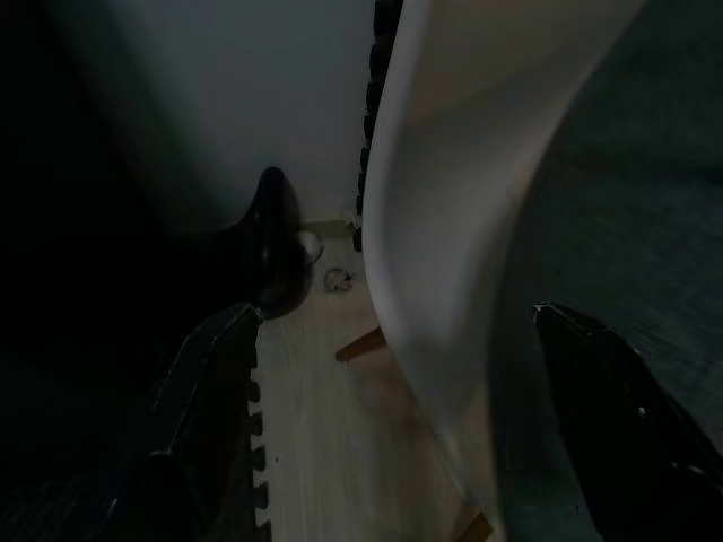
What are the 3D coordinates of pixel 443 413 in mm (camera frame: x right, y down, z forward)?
(66, 124, 394)

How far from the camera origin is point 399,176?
39.7 centimetres

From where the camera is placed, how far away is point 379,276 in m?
0.419

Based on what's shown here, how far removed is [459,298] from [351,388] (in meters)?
0.466

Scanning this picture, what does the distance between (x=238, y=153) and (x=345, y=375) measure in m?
0.450

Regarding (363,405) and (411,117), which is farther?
(363,405)

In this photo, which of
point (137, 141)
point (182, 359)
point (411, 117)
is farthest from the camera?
point (137, 141)

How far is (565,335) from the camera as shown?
3.81 inches

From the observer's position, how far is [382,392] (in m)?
0.866

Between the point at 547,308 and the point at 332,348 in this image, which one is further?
the point at 332,348

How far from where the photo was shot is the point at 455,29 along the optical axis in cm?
33.0

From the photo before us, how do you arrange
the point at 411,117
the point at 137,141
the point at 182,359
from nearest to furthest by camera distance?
the point at 182,359 < the point at 411,117 < the point at 137,141

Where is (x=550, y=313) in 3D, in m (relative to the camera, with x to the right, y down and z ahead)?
(0.043, 0.010, 0.106)

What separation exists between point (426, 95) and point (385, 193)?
3.34 inches

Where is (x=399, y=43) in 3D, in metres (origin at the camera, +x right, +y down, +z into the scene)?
(0.025, -0.166, 0.340)

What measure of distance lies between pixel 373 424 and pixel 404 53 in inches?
25.99

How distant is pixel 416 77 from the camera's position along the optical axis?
345 mm

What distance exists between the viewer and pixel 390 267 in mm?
415

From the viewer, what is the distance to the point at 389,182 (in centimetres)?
39.2

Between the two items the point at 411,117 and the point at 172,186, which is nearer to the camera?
the point at 411,117

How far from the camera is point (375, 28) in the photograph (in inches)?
22.95

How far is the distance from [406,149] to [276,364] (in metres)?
0.594
